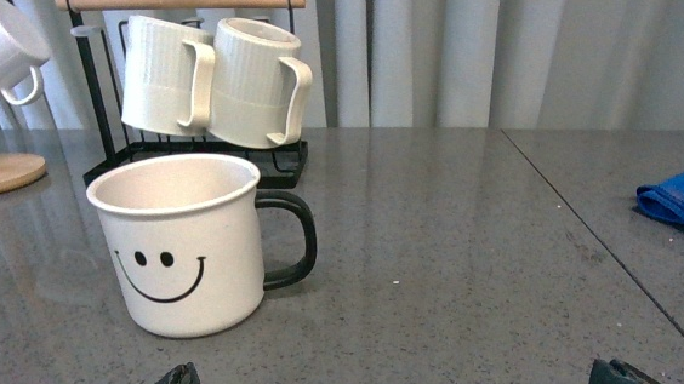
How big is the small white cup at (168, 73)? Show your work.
Real size ≈ 9.6 cm
Opposite edges: (163, 133), (173, 23)
Size in the image = √((173 - 163)² + (133 - 23)²) = 110 px
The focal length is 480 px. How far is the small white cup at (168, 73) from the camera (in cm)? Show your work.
Distance = focal length · real size / size in the image = 480 · 9.6 / 110 = 41.9 cm
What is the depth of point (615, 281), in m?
0.34
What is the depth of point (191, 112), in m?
0.44
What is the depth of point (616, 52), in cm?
66.9
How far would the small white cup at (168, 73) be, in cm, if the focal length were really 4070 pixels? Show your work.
Distance = focal length · real size / size in the image = 4070 · 9.6 / 110 = 355.2 cm
